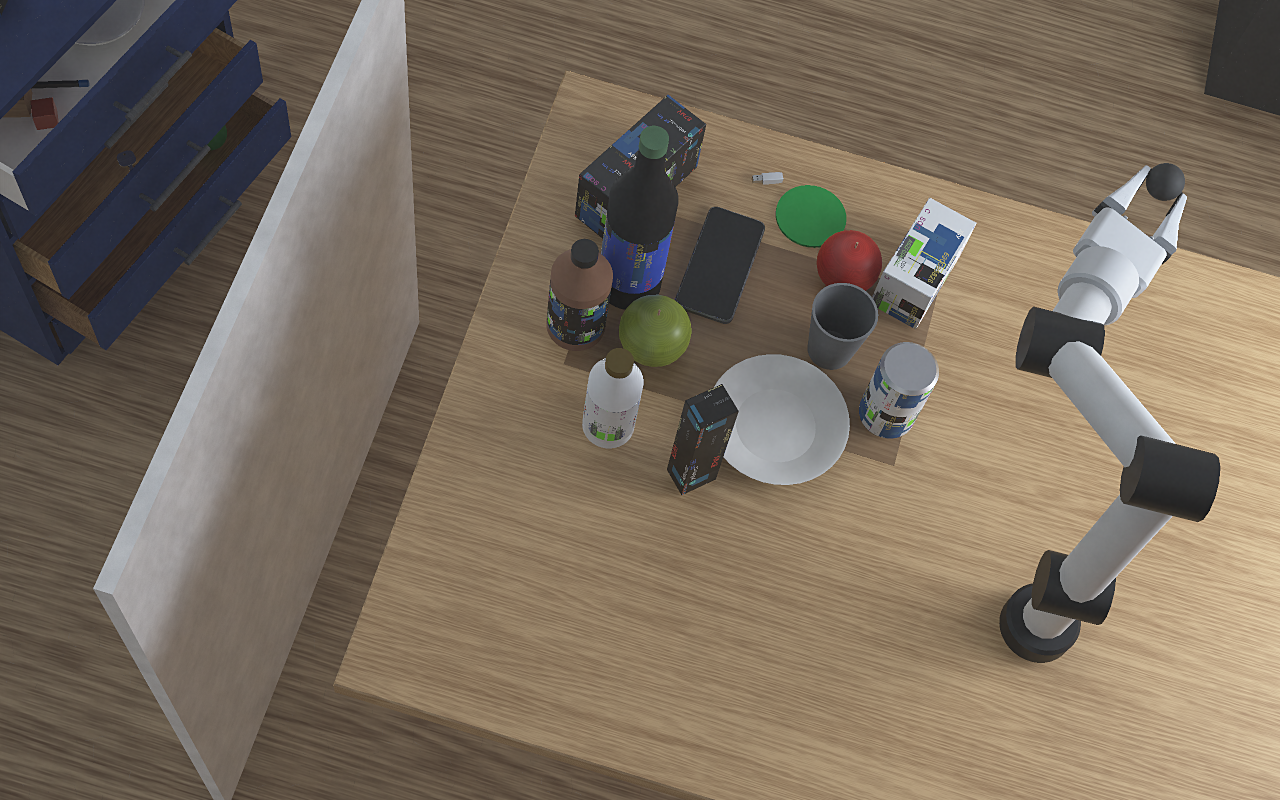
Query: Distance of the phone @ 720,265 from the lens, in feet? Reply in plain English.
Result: I'd estimate 6.8 ft.
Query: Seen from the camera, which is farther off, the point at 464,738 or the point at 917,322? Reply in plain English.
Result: The point at 464,738 is further.
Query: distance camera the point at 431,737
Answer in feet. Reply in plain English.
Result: The point at 431,737 sits about 8.6 ft away.
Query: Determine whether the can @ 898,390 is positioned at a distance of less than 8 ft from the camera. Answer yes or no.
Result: Yes.
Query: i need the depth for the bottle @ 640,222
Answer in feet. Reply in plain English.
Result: Its depth is about 6.1 ft.
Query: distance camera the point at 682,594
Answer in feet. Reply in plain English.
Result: The depth is 6.2 ft.
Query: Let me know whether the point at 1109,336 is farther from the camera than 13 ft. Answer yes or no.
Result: No.
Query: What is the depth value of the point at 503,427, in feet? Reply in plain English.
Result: 6.4 ft, roughly.
